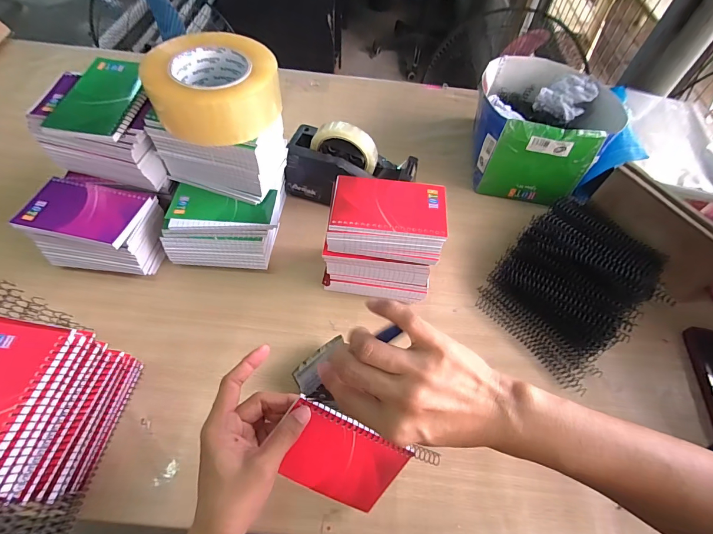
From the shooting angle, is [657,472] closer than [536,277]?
Yes

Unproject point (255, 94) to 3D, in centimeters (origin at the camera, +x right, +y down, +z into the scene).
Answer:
(-10.2, -17.6, 36.5)

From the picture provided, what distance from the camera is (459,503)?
0.378 m

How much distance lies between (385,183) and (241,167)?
0.171m

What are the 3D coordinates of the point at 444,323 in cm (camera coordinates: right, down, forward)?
(12.1, 7.8, 49.0)

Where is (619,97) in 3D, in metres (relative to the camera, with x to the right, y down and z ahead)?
(0.458, -0.296, 0.611)

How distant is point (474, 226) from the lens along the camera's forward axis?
59.0 cm

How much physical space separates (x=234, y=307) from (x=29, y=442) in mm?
243

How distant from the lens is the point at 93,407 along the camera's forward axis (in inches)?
14.05

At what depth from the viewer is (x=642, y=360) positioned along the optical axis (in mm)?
469

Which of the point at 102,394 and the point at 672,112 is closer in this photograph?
the point at 102,394

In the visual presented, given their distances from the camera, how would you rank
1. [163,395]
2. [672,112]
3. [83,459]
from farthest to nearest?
[672,112], [163,395], [83,459]

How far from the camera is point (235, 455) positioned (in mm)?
276

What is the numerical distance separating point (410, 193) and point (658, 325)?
1.390 ft

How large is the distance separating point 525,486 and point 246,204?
46.9 centimetres

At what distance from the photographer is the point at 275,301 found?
0.504 meters

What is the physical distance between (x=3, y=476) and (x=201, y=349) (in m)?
0.209

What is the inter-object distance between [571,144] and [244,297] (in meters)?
0.532

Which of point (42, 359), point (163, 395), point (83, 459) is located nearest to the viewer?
point (42, 359)

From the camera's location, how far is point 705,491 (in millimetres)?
216

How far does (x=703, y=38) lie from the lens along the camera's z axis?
71.6 cm

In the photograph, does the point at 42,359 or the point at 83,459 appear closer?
the point at 42,359

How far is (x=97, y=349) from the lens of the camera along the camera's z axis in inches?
13.82
